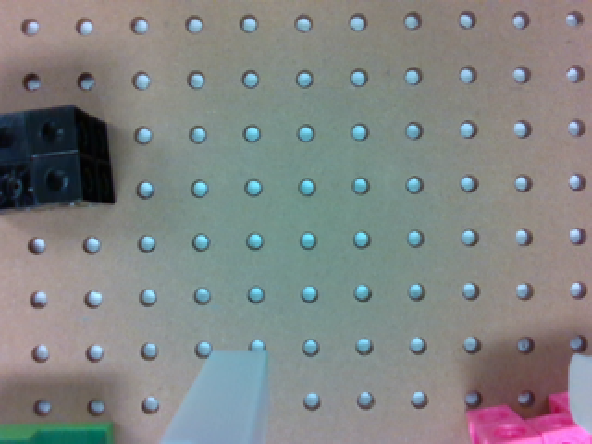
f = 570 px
- 70 cm: is the spot at pixel (335, 26) farther than that from the camera? (yes/no)
- No.
- In this picture, how far from the camera is the pink block at pixel (517, 426)?
- Roughly 24.4 cm.
- What is the depth value of the black studded brick at pixel (56, 158)?
- Roughly 23.0 cm.
- distance from camera to the spot at pixel (191, 76)?
- Roughly 26.6 cm.
- I want to know how far the spot at pixel (542, 422) is from the camera.
- Roughly 24.3 cm.
- Estimate, in the real 3D scene, the distance from the pink block at pixel (517, 426) to the black studded brick at pixel (56, 158).
- Roughly 22.2 cm.
- Determine whether the spot at pixel (272, 400) is positioned at a distance of less than 40 cm from the camera. (yes/no)
- Yes.
